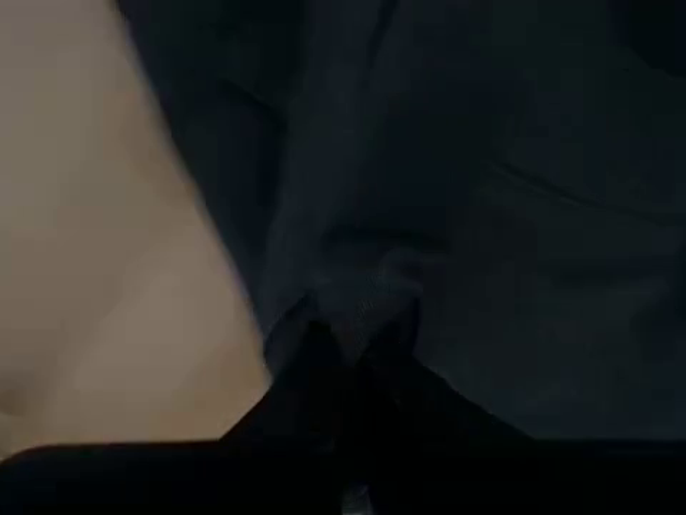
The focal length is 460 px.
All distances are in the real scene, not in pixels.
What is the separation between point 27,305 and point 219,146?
0.331ft

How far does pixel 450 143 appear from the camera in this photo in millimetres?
174

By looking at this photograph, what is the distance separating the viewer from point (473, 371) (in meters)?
0.217

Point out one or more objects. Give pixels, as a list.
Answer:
- grey cloth (343, 309)

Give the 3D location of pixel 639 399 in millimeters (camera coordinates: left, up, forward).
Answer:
(-145, -70, 235)

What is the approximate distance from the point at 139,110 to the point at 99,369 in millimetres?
110

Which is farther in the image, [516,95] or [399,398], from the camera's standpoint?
[516,95]

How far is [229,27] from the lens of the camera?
0.147 metres

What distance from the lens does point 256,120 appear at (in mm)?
159

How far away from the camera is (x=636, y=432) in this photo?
0.240m

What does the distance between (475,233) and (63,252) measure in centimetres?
16.3

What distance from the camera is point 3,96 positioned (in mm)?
146

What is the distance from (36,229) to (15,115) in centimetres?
4.1

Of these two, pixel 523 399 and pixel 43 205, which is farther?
pixel 523 399

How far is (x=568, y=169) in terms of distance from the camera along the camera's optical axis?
19.0cm

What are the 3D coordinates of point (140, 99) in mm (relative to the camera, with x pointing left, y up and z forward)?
(69, 54, 153)

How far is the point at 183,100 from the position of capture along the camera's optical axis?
155mm

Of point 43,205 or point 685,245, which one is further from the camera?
point 685,245
